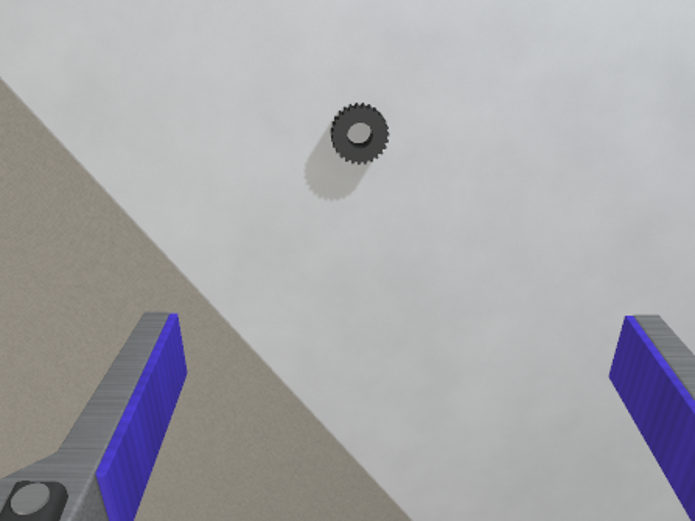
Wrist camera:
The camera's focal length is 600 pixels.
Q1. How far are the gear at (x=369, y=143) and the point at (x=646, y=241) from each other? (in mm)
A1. 177 mm.

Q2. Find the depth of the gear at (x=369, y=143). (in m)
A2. 0.316 m.

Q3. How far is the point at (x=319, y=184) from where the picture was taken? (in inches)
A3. 13.3 in.

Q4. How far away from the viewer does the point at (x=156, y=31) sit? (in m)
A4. 0.308 m.

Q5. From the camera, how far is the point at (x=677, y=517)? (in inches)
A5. 17.0 in.

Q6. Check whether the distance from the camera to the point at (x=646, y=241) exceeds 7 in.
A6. Yes.

